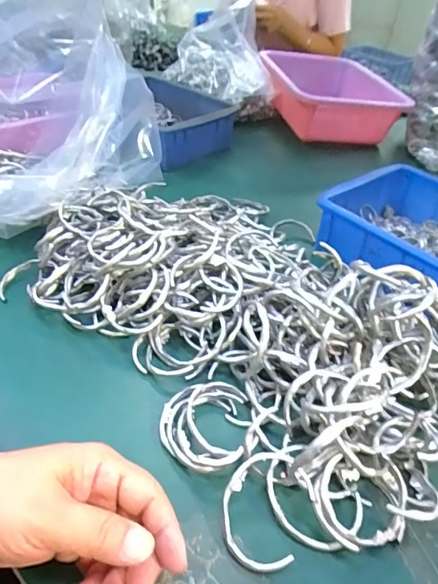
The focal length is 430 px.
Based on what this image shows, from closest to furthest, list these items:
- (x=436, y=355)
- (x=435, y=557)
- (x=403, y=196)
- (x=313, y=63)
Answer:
1. (x=435, y=557)
2. (x=436, y=355)
3. (x=403, y=196)
4. (x=313, y=63)

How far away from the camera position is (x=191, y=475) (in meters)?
0.310

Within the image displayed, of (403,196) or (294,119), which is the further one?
(294,119)

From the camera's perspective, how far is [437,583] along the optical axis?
0.869 ft

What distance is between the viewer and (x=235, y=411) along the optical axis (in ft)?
1.140

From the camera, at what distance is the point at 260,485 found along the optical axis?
306mm

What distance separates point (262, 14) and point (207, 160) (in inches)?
29.34

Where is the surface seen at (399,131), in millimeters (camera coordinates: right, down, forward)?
(359, -319, 856)

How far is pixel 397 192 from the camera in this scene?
1.935 ft

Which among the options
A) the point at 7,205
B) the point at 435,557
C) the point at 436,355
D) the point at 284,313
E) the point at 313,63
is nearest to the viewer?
the point at 435,557

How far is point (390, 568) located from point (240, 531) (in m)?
0.096

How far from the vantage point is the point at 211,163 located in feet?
2.415

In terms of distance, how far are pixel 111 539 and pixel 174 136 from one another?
1.948 feet

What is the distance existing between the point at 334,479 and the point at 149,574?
0.480ft

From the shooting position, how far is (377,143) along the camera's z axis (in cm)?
80.5

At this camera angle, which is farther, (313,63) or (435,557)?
(313,63)

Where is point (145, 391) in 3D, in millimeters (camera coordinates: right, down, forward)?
(-62, 84, 363)

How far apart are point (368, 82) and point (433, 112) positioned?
0.575 ft

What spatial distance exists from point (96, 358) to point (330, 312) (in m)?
0.210

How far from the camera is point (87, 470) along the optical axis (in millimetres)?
231

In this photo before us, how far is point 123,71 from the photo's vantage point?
486mm

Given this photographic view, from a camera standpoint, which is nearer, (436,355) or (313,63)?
(436,355)

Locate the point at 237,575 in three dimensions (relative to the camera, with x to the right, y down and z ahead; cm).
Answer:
(1.1, 17.3, 26.3)
